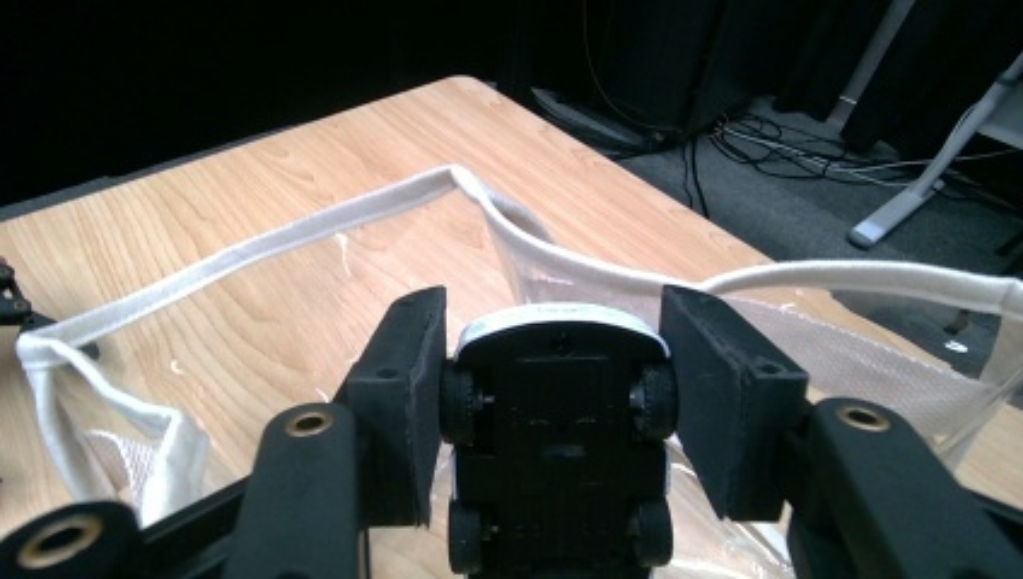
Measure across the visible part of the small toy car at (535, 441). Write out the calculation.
Real size ≈ 3.8 cm
Opposite edges: (449, 441), (664, 441)
Apparent size = 664 - 449 = 215 px
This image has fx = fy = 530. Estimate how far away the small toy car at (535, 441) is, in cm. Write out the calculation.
Depth = focal length * real size / apparent size = 530 * 3.8 / 215 = 9.4 cm
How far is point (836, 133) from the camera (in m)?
1.940
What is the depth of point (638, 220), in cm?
45.7
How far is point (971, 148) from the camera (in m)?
1.643
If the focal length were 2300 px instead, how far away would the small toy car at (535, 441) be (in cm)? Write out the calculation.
Depth = focal length * real size / apparent size = 2300 * 3.8 / 215 = 40.7 cm
